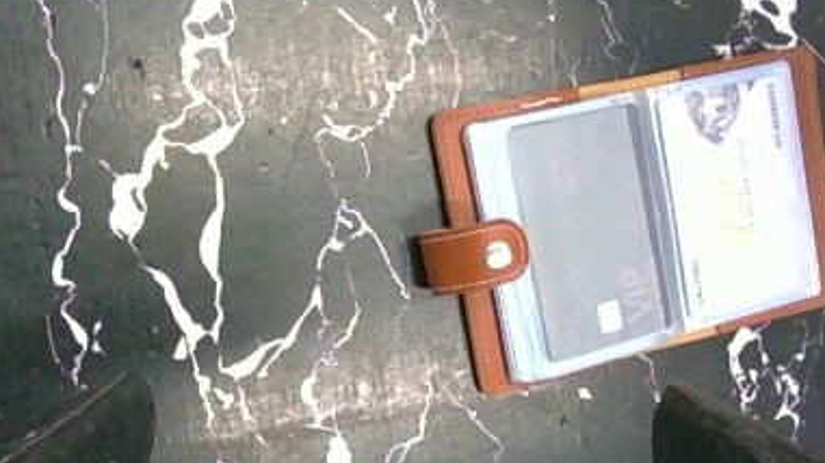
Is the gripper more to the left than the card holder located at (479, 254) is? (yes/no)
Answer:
yes
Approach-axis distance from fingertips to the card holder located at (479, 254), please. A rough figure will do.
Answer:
Approximately 11 centimetres.
